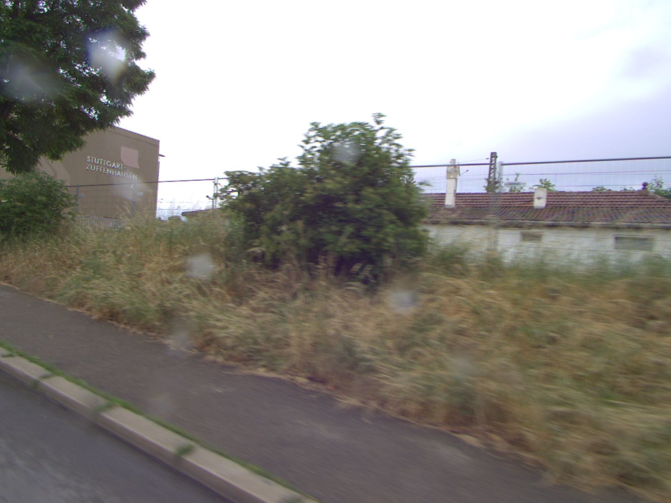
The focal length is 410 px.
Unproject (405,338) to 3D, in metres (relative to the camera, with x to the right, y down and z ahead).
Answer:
(0.86, 1.04, 5.08)

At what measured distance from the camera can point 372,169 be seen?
6.82m

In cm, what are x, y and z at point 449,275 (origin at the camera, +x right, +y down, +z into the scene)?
(171, 35, 624)

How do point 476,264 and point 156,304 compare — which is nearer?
point 156,304

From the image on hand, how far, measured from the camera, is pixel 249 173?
7481 mm

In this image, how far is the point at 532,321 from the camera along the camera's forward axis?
4881 millimetres

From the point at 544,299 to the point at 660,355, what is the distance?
4.28 feet

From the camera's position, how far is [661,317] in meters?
4.69

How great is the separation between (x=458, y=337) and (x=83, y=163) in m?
40.0

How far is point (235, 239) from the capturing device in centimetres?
776

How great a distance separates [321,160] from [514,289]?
341 cm

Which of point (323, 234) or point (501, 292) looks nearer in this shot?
point (501, 292)

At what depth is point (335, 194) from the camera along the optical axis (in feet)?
20.7

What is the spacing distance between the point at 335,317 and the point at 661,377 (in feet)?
10.9

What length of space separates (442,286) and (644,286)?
2.33 metres

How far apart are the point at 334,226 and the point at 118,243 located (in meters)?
5.29

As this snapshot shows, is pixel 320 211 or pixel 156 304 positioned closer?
pixel 156 304

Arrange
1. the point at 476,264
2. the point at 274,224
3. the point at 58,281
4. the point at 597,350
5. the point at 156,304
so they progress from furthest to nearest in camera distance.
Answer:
1. the point at 58,281
2. the point at 274,224
3. the point at 476,264
4. the point at 156,304
5. the point at 597,350

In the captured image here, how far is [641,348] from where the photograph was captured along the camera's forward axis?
4143 mm

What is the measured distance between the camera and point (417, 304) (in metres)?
4.68

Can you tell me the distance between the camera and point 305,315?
18.2 ft

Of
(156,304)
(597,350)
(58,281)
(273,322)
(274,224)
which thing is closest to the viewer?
(597,350)

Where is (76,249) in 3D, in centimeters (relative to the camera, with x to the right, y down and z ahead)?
(-546, -5, 863)
